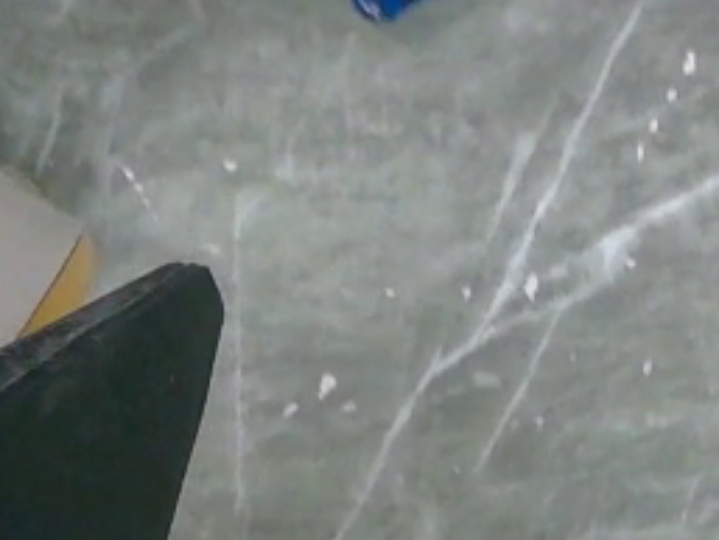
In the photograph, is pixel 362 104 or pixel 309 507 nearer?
pixel 362 104

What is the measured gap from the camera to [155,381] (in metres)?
0.142

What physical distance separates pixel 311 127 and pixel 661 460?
0.159 metres

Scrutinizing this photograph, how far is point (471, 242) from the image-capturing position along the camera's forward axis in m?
0.327

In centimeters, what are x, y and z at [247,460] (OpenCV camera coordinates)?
(-3.2, 5.6, 34.2)

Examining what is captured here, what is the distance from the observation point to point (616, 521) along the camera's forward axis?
0.362 metres

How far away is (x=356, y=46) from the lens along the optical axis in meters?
0.306

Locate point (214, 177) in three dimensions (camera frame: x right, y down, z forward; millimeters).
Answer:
(-39, -26, 314)

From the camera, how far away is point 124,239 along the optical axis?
1.041 feet

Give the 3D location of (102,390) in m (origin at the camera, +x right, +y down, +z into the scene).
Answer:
(-0.027, 0.013, 0.126)

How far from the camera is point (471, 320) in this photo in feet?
1.100

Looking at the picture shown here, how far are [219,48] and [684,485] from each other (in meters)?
0.205

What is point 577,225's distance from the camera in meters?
0.329

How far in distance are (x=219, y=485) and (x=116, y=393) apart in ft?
0.722

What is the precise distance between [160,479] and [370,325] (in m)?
0.190

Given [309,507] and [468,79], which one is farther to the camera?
[309,507]

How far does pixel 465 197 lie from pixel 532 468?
0.093 m

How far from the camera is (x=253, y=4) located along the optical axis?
11.83 inches

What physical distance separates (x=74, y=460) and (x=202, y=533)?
0.772ft

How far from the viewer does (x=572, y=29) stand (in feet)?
1.018
